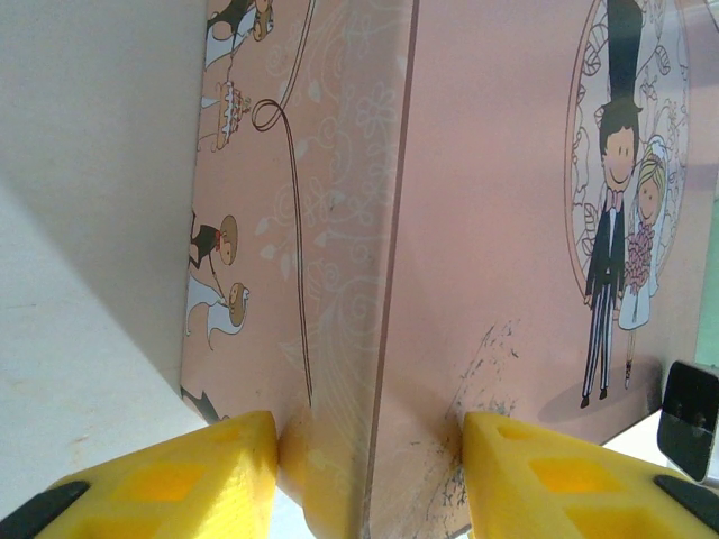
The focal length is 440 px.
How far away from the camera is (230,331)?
0.112 meters

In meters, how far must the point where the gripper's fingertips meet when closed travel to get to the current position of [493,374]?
0.031

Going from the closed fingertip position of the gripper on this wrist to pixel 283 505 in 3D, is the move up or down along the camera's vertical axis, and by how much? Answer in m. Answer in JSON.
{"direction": "down", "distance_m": 0.055}

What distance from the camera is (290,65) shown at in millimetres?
92

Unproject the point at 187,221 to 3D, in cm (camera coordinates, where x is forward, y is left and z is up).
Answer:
(13.3, 5.2, 1.4)

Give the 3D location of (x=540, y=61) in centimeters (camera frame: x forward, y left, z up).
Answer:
(9.8, -4.0, 4.6)

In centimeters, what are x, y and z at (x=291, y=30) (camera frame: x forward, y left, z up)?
(9.2, 1.4, 5.0)

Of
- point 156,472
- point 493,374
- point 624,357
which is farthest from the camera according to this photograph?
point 624,357

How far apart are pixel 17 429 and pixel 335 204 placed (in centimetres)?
10.2

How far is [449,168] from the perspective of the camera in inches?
3.22

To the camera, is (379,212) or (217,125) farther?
(217,125)

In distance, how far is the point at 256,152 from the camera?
0.336ft

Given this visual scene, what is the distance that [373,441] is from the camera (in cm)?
7.7

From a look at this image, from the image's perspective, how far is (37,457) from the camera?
0.114 meters

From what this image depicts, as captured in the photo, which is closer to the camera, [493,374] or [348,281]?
[348,281]

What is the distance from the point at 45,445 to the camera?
11.5 centimetres

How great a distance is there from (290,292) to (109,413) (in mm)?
75

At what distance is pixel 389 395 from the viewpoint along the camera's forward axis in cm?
7.8

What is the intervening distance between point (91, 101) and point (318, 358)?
92 mm

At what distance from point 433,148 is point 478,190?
1.5cm

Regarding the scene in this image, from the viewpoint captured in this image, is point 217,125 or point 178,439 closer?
point 178,439

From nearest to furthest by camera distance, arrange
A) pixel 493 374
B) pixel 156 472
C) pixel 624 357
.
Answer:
pixel 156 472 < pixel 493 374 < pixel 624 357

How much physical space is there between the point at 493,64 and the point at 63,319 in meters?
0.120

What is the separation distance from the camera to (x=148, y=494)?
0.067 m

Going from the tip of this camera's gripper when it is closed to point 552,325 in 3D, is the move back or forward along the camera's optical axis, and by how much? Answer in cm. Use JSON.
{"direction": "forward", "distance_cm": 2.2}

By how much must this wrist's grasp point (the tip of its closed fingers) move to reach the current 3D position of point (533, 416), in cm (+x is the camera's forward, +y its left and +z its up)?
(2.1, -4.4, -0.4)

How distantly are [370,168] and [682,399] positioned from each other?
198mm
